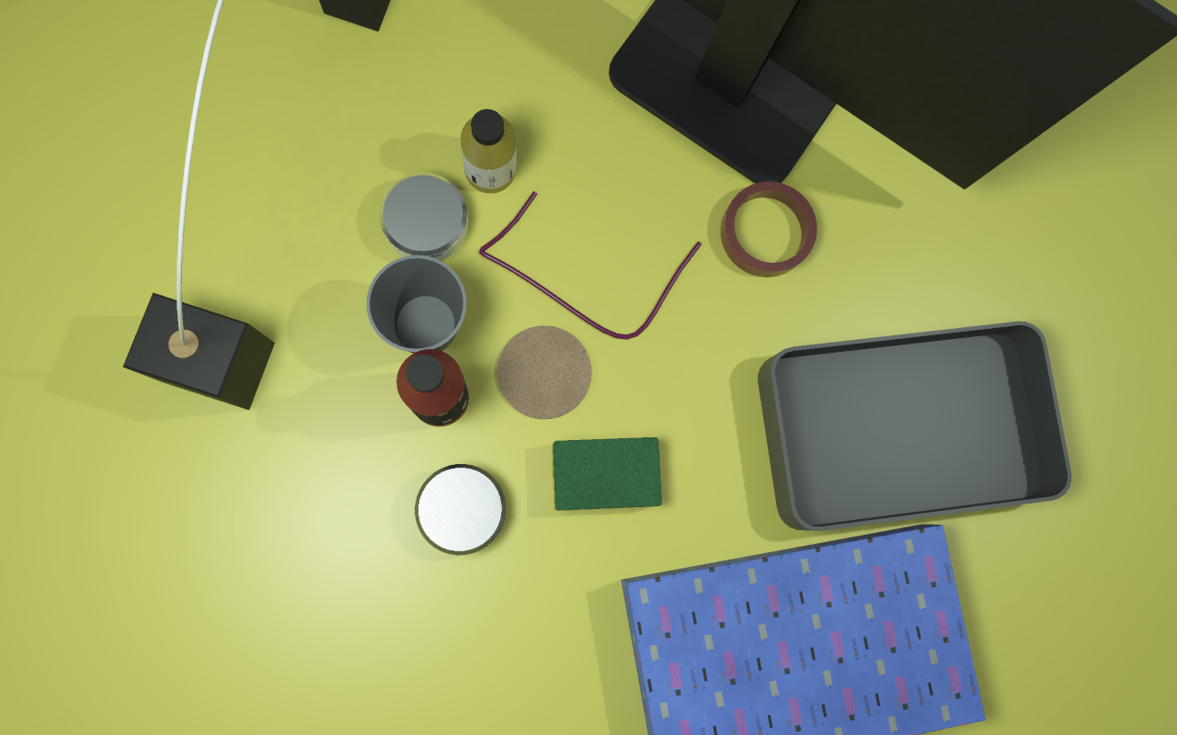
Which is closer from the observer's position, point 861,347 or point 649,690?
point 649,690

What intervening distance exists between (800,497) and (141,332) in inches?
24.88

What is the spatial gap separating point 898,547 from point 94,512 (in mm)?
759

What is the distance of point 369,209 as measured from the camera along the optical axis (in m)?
0.994

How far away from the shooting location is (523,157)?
3.330 ft

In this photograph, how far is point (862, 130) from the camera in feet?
3.438

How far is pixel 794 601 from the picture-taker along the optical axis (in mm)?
917

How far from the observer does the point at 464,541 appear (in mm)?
918

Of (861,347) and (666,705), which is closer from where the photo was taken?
(666,705)

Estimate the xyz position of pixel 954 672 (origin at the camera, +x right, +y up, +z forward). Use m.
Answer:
(0.340, -0.283, 0.918)

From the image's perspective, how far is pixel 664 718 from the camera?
0.892m

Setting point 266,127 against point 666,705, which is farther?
point 266,127

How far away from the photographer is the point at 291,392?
0.961 meters

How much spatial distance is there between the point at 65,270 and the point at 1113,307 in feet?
3.492

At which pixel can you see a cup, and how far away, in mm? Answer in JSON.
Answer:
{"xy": [417, 303], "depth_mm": 980}

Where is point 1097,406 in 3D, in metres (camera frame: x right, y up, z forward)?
(0.526, -0.040, 1.022)

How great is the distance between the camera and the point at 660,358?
99.4 cm

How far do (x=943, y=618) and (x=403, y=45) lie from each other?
78.0cm
